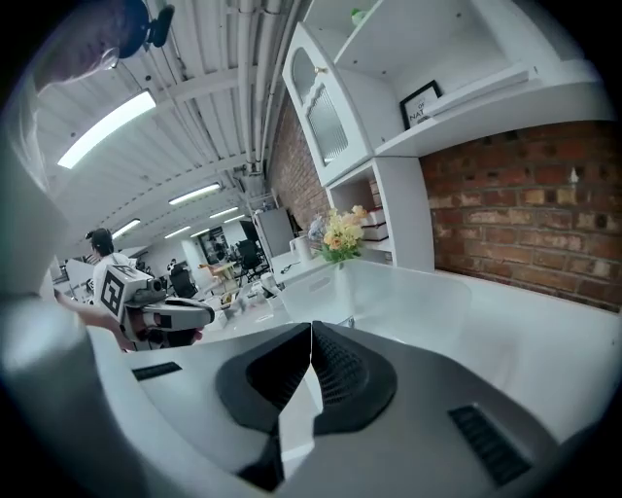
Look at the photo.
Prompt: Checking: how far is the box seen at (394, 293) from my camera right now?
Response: 34.5 centimeters

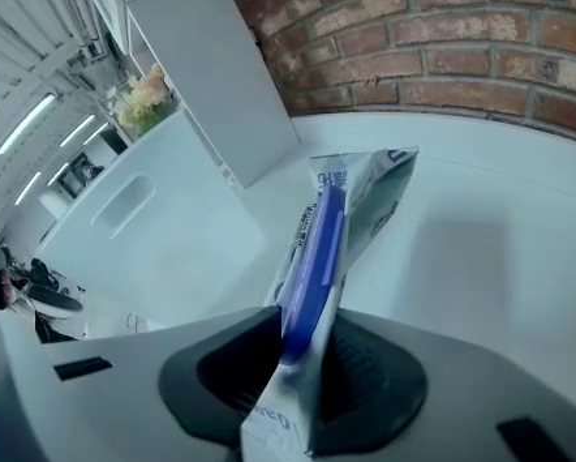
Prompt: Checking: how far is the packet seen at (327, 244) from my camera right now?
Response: 9.7 centimeters

